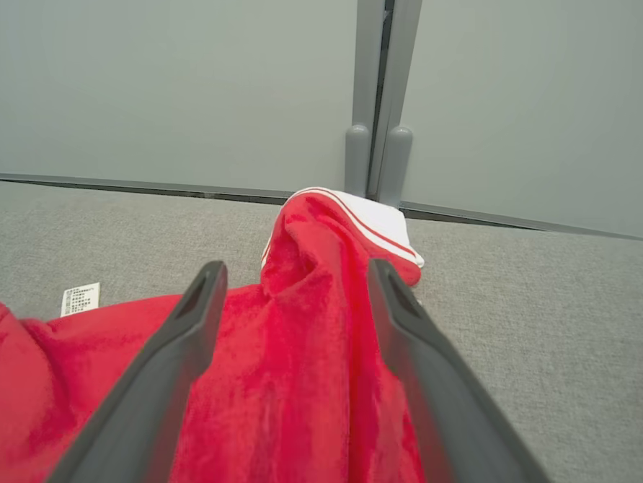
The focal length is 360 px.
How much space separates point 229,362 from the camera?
21.5cm

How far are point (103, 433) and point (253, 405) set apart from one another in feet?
0.512

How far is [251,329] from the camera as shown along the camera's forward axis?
22.7cm

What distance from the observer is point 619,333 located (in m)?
0.237

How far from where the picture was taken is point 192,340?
7.8 cm

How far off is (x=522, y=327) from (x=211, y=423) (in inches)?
7.90

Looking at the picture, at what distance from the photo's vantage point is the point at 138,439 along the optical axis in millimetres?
57

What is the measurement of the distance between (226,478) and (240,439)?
19 mm

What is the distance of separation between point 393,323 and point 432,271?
20.0 cm

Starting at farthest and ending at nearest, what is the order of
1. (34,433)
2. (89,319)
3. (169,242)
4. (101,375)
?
1. (169,242)
2. (89,319)
3. (101,375)
4. (34,433)

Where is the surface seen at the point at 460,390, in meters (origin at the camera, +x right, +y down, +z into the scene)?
(0.026, 0.028, 0.069)

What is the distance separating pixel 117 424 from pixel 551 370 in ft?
0.783

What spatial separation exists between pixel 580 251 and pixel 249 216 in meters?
0.267

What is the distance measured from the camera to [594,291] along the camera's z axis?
26.1 centimetres

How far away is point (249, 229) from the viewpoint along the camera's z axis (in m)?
0.307

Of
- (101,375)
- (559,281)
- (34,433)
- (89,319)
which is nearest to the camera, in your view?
(34,433)

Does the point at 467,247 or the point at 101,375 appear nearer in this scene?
the point at 101,375

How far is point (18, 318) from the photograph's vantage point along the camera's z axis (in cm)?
23.7

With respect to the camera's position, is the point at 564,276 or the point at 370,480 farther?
the point at 564,276

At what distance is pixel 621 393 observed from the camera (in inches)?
8.30

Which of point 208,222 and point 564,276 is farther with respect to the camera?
point 208,222

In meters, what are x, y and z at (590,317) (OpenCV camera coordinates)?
(0.174, 0.049, 0.246)

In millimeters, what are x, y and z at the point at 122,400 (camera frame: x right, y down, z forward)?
(-36, 29, 61)
